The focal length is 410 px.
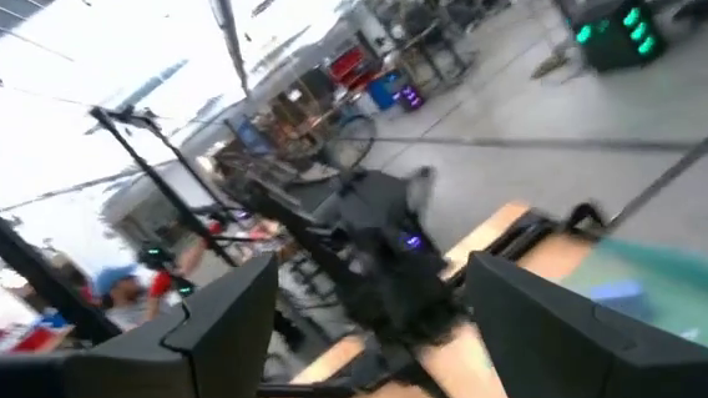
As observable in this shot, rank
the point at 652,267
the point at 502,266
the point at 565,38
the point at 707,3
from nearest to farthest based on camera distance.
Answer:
the point at 502,266 < the point at 652,267 < the point at 707,3 < the point at 565,38

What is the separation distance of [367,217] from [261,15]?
563.5cm

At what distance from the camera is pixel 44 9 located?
230.2 cm

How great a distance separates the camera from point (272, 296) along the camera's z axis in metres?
0.098

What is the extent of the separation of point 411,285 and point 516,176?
2.694 meters

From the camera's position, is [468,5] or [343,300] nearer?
[343,300]

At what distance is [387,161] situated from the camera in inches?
197.69

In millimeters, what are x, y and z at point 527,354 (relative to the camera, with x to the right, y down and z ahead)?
(34, 31, 80)

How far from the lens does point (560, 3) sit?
3.367 metres

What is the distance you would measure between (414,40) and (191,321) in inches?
244.35

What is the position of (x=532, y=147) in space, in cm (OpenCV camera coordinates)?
(132.2, -37.9, 303.8)

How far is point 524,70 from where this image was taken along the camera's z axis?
449.6cm

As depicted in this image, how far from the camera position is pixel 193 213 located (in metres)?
2.036

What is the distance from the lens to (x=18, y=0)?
2125 mm

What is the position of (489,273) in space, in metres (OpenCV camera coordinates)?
(0.031, 0.017, 0.094)

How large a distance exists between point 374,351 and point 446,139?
389.9 centimetres

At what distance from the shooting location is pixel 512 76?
460.0 centimetres

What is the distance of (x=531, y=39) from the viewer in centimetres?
503.4

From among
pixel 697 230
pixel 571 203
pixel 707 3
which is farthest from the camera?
pixel 707 3

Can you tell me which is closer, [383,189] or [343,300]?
[383,189]

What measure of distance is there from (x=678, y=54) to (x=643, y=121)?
0.799 m

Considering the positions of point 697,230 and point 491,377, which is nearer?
point 491,377

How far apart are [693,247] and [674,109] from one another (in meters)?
1.158
